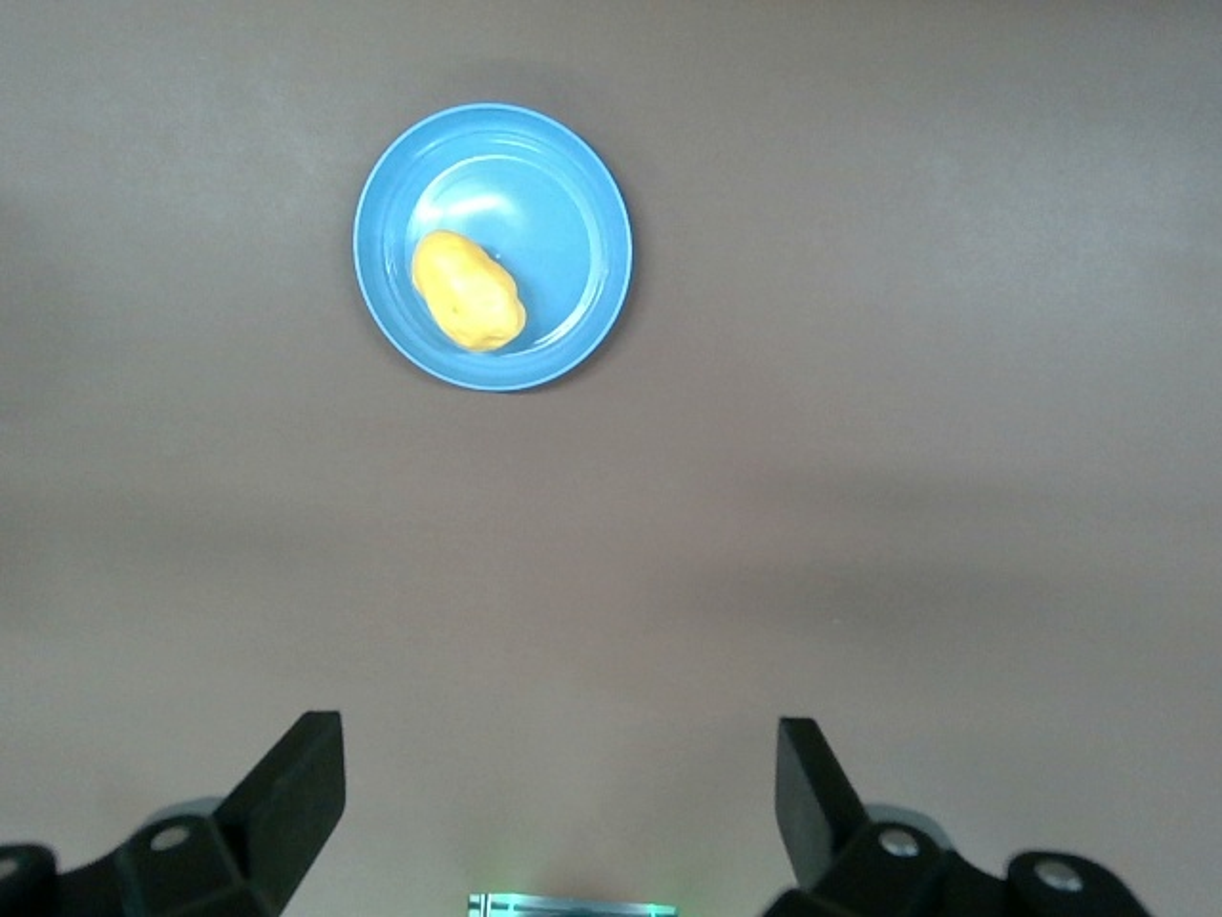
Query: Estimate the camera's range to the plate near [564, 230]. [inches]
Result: approx. 21.4 inches
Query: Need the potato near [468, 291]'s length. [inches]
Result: approx. 3.6 inches
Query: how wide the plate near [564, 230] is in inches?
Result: approx. 7.9 inches
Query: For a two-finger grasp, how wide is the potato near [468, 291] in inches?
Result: approx. 2.3 inches
